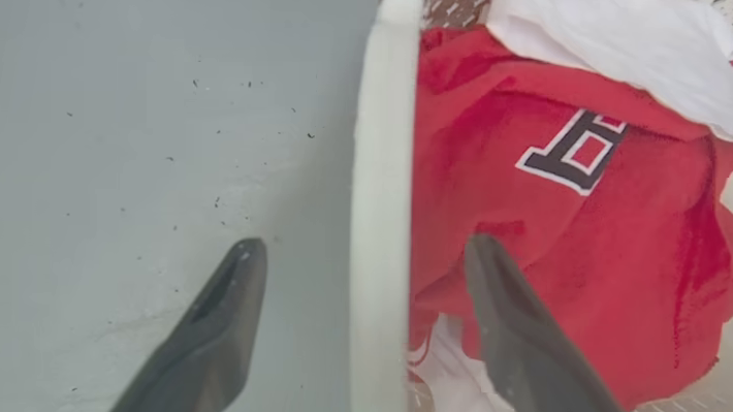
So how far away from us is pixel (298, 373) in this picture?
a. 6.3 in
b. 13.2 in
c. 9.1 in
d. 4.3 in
c. 9.1 in

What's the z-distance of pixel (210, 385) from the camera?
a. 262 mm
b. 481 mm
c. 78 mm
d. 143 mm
c. 78 mm

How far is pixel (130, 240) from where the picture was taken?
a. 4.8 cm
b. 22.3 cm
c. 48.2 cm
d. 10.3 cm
b. 22.3 cm

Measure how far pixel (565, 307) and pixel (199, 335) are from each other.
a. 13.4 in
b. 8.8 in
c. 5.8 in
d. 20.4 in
c. 5.8 in

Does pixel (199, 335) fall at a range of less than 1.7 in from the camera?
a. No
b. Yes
a. No

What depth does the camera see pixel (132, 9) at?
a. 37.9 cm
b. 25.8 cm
b. 25.8 cm

